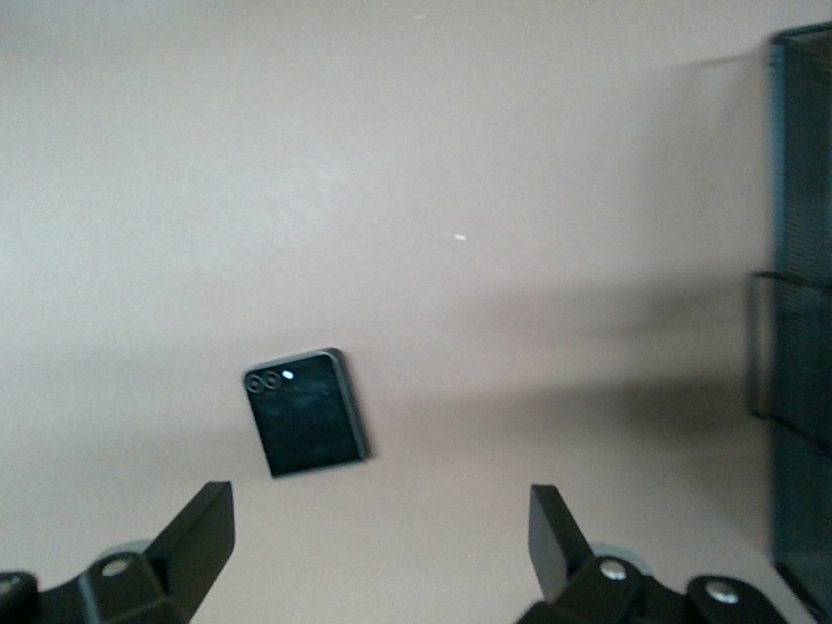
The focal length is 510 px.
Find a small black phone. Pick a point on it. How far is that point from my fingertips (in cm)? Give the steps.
Where the fingertips would meet: pixel (386, 497), depth ≈ 16.4 cm
Small black phone: pixel (304, 408), depth ≈ 35.4 cm
Ahead = object depth - fingertip depth = 35.4 - 16.4 = 19.0 cm
Right of the fingertips ≈ -7.0 cm
Down from the fingertips ≈ 0.7 cm
Straight-line distance = √(ahead² + right² + down²) = √(19.0² + (-7.0)² + 0.7²) = 20.3 cm
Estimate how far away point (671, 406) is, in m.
0.324
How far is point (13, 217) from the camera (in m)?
0.378
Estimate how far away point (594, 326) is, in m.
0.324
